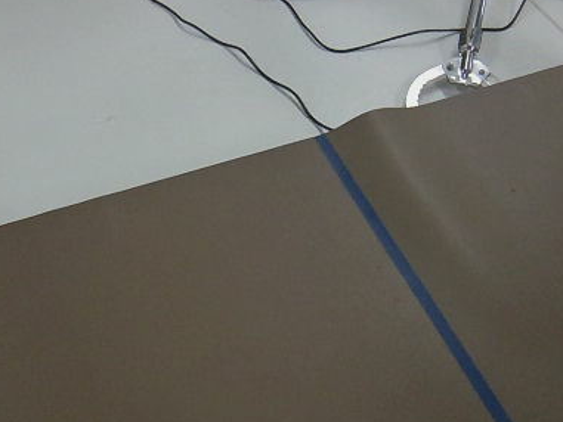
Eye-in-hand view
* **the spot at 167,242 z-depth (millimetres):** 518
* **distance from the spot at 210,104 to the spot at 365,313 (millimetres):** 368
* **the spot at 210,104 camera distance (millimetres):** 767
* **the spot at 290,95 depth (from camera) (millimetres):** 779
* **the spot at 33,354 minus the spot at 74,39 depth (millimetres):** -375
